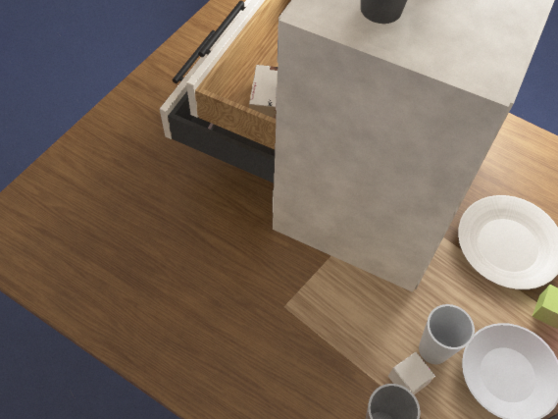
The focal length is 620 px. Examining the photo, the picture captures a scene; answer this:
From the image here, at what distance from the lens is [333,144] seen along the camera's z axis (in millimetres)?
812

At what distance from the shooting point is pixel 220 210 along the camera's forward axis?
1.10m

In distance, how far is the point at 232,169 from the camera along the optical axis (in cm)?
114.5

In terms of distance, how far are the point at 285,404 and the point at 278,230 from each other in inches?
11.73

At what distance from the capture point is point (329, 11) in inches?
27.35

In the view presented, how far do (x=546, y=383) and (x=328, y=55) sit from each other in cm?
61.6

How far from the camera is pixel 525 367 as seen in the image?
37.64 inches

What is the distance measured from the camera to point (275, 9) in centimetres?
104.7

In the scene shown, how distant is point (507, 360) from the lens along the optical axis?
37.84 inches

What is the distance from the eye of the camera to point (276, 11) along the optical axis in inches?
41.54

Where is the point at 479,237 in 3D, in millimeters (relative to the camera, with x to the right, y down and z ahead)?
(352, 50, 1076)

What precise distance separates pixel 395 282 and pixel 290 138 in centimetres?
33.2

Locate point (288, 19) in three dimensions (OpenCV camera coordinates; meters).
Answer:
(0.011, -0.210, 0.685)

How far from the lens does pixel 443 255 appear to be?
3.481ft

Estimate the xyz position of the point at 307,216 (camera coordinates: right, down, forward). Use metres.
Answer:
(0.046, 0.011, 0.989)
